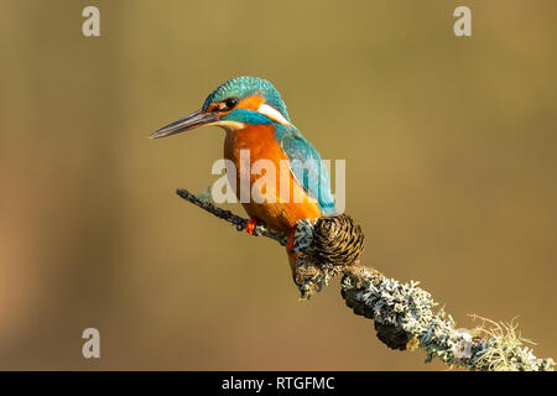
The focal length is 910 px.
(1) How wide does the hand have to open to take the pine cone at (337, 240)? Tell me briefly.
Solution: About 1.0 in, judging by the image.
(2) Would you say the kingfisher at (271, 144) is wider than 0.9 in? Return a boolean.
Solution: True
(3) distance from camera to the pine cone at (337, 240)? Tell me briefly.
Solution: It's 17.3 in away.
